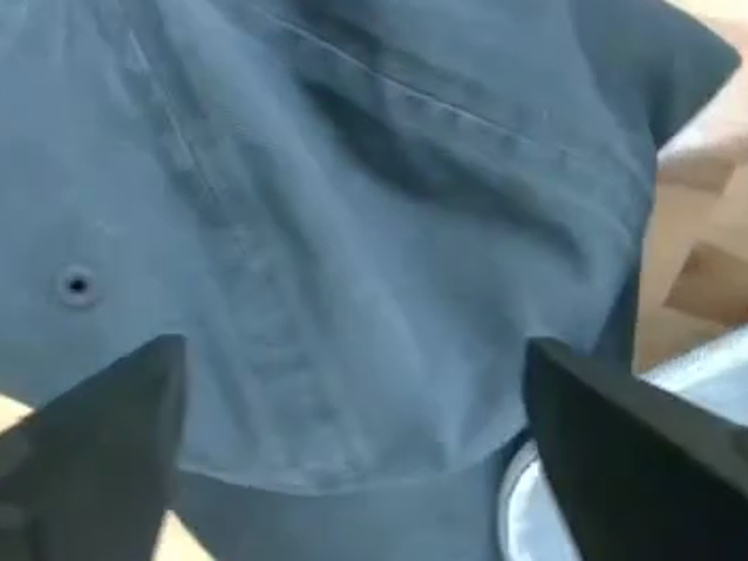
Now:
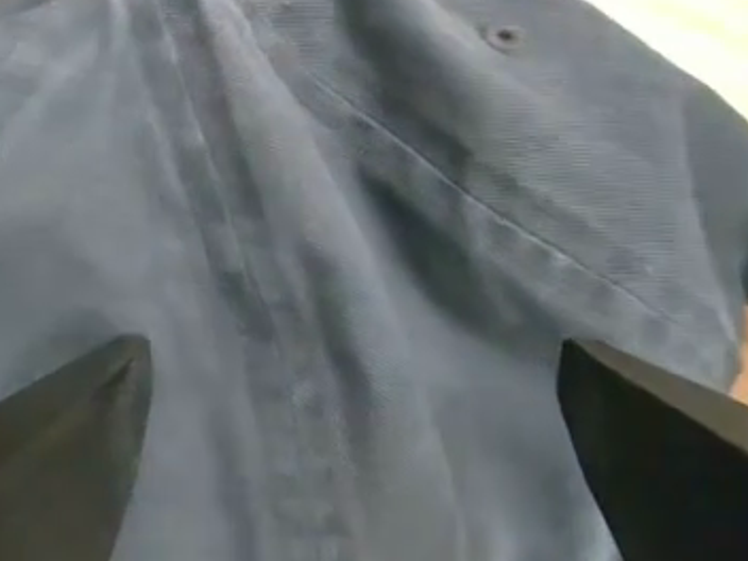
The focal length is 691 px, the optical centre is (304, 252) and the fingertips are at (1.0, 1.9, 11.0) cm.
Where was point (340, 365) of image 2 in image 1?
[288, 231]
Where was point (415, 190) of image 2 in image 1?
[342, 81]
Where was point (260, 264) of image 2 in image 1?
[207, 160]
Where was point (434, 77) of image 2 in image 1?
out of view
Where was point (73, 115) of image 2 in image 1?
[38, 57]
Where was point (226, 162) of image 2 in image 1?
[167, 77]
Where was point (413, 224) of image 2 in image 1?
[343, 108]
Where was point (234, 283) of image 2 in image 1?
[187, 182]
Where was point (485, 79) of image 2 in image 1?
out of view
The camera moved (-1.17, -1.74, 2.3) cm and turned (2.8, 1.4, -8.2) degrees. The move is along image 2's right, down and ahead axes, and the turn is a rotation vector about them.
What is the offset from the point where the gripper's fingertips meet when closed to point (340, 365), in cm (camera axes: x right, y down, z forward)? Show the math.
In image 1: (288, 231)
Lens distortion: small
With the camera's turn undone = (288, 231) rotated by (-2.8, -1.4, 8.2) degrees = (272, 261)
Parallax in y = 261 - 365 = -104 px
Pixels from centre = 261 - 252 = 9 px
Depth = (focal length · move down - pixels from centre · move ahead) / parallax = (691 · (-1.74) - 9 · 2.3) / (-104) = (-1202.34 - 20.7) / (-104) = -1223.04 / (-104) = 11.8 cm
Right of the camera = (x - centre x) · depth / focal length = (340 - 304) · 11.8 / 691 = 0.6 cm
Down from the camera = (y - centre y) · depth / focal length = (365 - 252) · 11.8 / 691 = 1.9 cm
Offset = (right, down, depth) - fingertips = (0.6, 1.9, 11.8) - (1.0, 1.9, 11.0) = (-0.4, 0.0, 0.8) cm
Between the fingers? maybe
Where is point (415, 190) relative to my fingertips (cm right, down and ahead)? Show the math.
In image 1: (342, 81)
Lens distortion: small
With the camera's turn undone = (342, 81) rotated by (-2.8, -1.4, 8.2) degrees = (346, 122)
Parallax in x = 346 - 415 = -69 px
Pixels from centre = 346 - 304 = 42 px
Depth = (focal length · move right - pixels from centre · move ahead) / parallax = (691 · (-1.17) - 42 · 2.3) / (-69) = (-808.47 - 96.6) / (-69) = -905.07 / (-69) = 13.1 cm
Right of the camera = (x - centre x) · depth / focal length = (415 - 304) · 13.1 / 691 = 2.1 cm
Down from the camera = (y - centre y) · depth / focal length = (190 - 252) · 13.1 / 691 = -1.2 cm
Offset = (right, down, depth) - fingertips = (2.1, -1.2, 13.1) - (1.0, 1.9, 11.0) = (1.1, -3.1, 2.1) cm
Between the fingers? no
